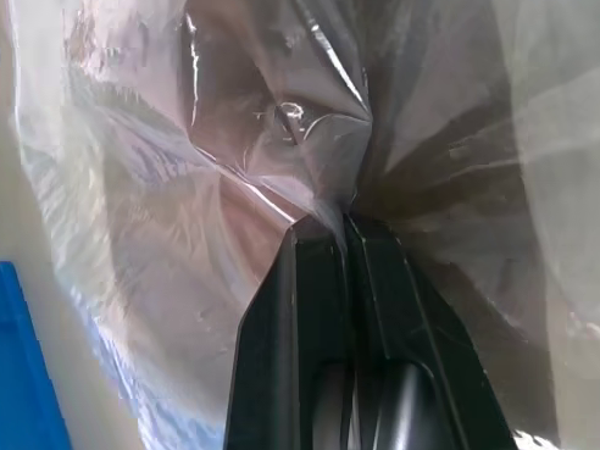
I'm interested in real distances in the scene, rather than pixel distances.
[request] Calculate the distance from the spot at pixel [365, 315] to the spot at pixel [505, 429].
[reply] Around 0.023 m.
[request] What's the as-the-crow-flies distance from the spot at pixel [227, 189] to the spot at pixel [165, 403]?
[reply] Around 0.067 m.
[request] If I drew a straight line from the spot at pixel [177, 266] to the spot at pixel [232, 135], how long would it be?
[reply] Around 0.046 m.
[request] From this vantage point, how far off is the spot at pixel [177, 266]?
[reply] Around 0.136 m.
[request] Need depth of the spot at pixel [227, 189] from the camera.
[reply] Around 0.115 m.
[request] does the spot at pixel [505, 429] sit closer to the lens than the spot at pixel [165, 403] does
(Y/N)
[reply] Y.
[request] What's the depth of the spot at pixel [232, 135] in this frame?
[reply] Around 0.110 m.
